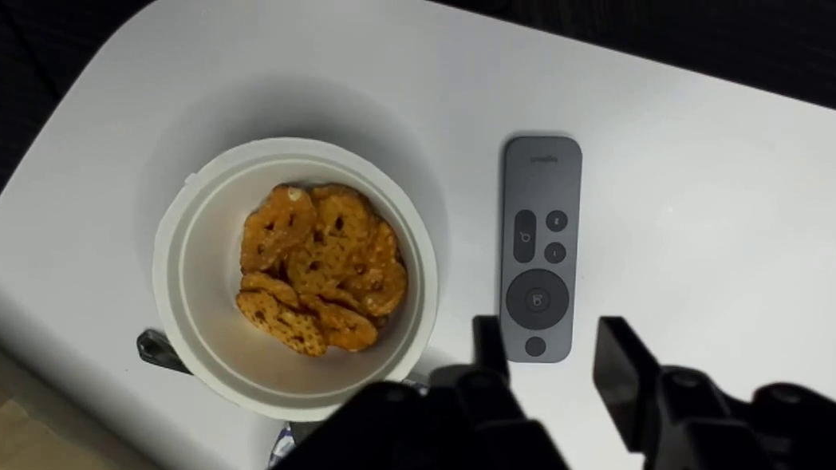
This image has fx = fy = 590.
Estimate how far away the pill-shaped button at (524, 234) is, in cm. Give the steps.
Physical size ≈ 3.2 cm
Opposite edges: (523, 262), (525, 209)
Apparent size = √((525 - 523)² + (262 - 209)²) = 53 px
Distance from the camera = focal length × physical size / apparent size = 590 × 3.2 / 53 = 35.6 cm
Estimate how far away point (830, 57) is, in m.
1.048
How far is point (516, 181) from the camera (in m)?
0.353
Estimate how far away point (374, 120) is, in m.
0.353
